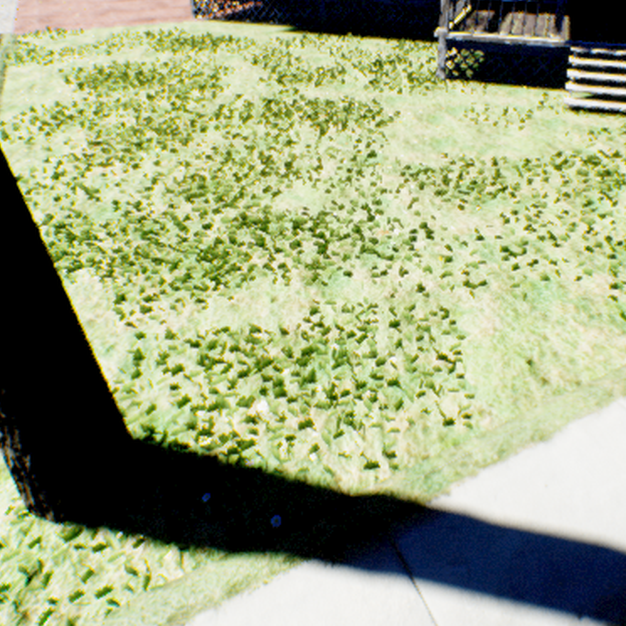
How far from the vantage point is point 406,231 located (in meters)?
6.74

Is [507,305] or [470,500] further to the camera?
[507,305]

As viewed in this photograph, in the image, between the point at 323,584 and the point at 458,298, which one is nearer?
the point at 323,584

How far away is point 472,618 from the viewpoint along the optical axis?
3238 mm

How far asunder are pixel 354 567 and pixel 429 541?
51cm

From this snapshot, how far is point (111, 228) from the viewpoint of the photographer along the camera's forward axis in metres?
7.11

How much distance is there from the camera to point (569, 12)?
13.9m

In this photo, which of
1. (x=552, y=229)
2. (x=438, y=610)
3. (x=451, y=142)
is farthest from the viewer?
(x=451, y=142)

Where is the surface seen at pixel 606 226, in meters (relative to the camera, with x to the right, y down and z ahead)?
(3.84, -1.14, 6.59)

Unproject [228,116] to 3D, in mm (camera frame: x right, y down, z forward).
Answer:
(-1642, -3847, 10298)

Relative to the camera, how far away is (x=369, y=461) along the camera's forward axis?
4.11 metres

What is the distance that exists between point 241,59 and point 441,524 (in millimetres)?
13627

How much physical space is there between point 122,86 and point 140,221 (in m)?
6.67

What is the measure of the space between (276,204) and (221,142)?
2671mm

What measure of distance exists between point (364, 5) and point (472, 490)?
16833 mm

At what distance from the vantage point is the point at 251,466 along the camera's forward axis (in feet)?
13.7

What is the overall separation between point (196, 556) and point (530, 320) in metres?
3.59

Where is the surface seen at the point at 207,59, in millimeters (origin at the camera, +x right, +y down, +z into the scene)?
(-2844, -6903, 14204)

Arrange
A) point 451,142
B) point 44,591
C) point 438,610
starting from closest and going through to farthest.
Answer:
point 438,610 → point 44,591 → point 451,142

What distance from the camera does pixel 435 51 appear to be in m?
14.5

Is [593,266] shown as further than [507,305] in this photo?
Yes

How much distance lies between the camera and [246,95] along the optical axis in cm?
1159

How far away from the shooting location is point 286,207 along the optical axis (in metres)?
7.37
